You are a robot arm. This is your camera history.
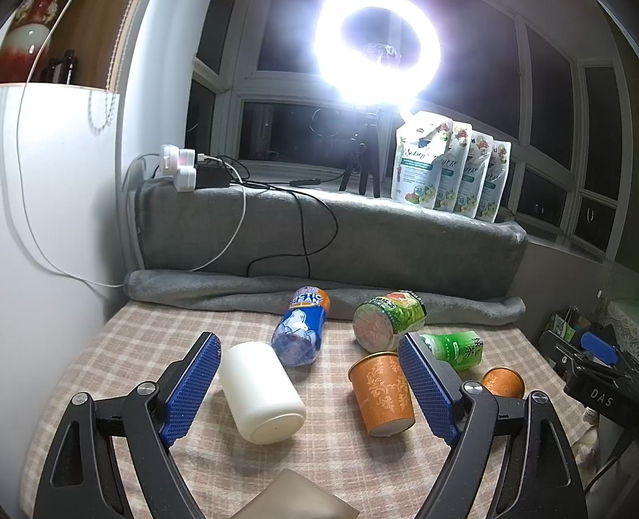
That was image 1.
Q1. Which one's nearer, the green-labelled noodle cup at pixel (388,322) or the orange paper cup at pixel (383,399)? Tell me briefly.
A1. It's the orange paper cup.

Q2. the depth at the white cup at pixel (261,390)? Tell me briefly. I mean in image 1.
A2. About 21.0 centimeters.

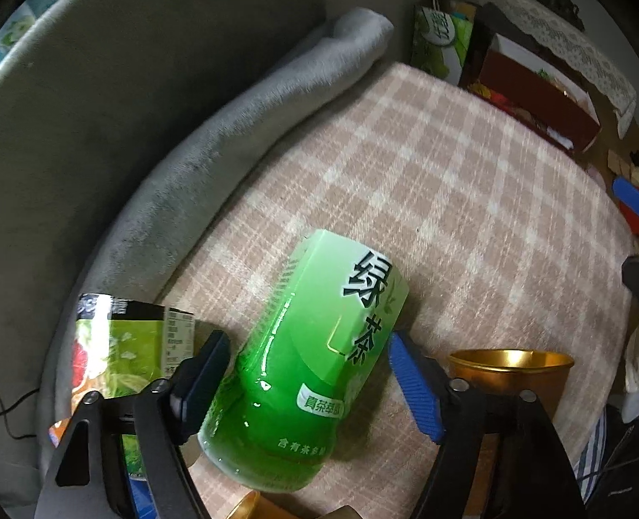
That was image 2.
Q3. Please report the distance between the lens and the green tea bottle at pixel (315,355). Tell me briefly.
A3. 9.1 centimeters.

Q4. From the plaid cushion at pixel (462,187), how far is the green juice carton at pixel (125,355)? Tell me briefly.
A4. Around 22.7 centimeters.

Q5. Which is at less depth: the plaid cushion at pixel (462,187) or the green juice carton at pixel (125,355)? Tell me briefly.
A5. The green juice carton is nearer.

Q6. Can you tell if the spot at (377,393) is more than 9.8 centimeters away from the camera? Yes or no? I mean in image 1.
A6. yes

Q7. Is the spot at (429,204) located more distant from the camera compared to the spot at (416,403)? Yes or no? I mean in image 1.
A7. yes

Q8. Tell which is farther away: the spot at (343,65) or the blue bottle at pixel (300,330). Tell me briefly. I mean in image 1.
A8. I think the spot at (343,65).

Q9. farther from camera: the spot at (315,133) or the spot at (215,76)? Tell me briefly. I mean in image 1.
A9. The farther one is the spot at (315,133).

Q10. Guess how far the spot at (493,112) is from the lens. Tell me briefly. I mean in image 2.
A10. Somewhere near 17.6 centimeters.

